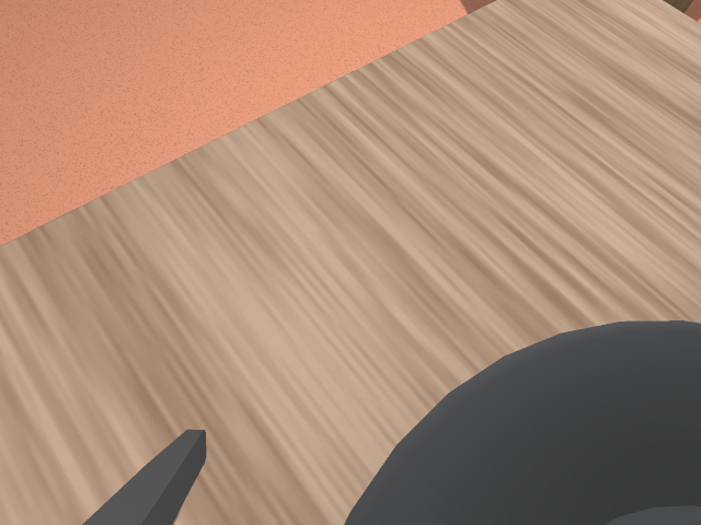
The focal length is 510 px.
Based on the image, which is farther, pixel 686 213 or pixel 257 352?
pixel 686 213

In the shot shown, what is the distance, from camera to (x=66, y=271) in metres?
0.137

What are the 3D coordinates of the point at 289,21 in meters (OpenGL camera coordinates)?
(-0.199, 0.791, -1.677)

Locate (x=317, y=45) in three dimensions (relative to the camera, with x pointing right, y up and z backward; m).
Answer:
(-0.106, 0.691, -1.628)

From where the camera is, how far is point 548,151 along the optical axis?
17.3cm

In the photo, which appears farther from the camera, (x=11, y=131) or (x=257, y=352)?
(x=11, y=131)

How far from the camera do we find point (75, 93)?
4.746 ft

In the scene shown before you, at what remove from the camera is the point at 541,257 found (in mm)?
151

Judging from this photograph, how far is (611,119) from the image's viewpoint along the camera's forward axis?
0.183 metres

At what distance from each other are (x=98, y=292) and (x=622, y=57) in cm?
20.5

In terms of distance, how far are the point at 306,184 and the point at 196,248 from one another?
3.9cm

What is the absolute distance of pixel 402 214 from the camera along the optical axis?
0.155m

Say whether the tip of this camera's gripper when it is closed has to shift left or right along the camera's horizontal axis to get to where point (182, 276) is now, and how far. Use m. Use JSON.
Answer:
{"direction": "left", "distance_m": 0.067}

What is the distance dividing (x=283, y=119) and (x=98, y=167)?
4.362 ft

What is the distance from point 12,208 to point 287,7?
1056mm

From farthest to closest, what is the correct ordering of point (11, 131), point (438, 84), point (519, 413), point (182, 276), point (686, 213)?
point (11, 131)
point (438, 84)
point (686, 213)
point (182, 276)
point (519, 413)

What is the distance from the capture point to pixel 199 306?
0.135 metres

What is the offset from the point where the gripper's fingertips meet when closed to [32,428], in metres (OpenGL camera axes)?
(-0.094, 0.000, -0.012)

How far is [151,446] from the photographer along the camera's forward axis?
117 mm

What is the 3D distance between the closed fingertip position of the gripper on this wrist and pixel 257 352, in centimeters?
5.3

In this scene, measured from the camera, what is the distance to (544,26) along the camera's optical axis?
0.679ft

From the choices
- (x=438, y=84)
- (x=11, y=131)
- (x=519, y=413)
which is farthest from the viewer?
(x=11, y=131)

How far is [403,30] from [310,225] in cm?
173.7

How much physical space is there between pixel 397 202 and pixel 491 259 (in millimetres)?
33

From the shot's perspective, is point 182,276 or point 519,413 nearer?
point 519,413

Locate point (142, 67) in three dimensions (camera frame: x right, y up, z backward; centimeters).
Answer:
(-61.6, 58.0, -151.9)
